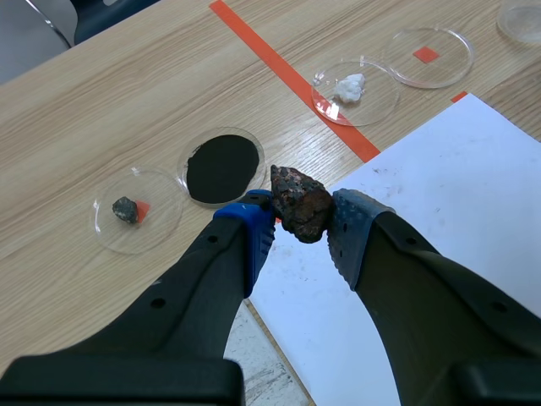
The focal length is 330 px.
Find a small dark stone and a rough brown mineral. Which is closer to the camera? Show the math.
Small dark stone: pixel (124, 207), depth: about 30.5 cm
Rough brown mineral: pixel (303, 205), depth: about 14.1 cm
Depths: 14.1 < 30.5
Closer to the camera: rough brown mineral
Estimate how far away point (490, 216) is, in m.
0.277
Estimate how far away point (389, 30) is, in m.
0.386
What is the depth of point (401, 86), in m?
0.348
